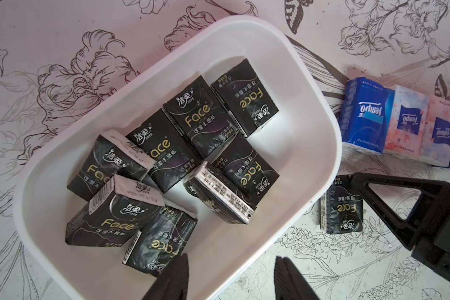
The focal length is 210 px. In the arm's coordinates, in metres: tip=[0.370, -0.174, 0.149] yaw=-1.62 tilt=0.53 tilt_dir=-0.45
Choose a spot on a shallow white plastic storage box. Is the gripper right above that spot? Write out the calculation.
Shallow white plastic storage box: pixel (308, 104)
Where the gripper would land: (208, 208)
Gap right in the picture ≈ 0.092 m
Gap up in the picture ≈ 0.093 m
Picture right, in the arm's axes = (cos(yaw), sin(yaw)) = (cos(-1.62), sin(-1.62)) = (-0.049, -0.999)
Picture up, in the arm's axes = (-sin(yaw), cos(yaw)) = (0.999, -0.049)
Move = gap right × picture right + gap up × picture up = 0.092 × (-0.049, -0.999) + 0.093 × (0.999, -0.049) = (0.088, -0.096) m
Target = tip + move = (0.370, -0.174) + (0.088, -0.096) = (0.458, -0.270) m
Length of the move = √(0.088² + (-0.096)²) = 0.130 m
Lined up (within 0.02 m)? 0.130 ≥ 0.02, so no
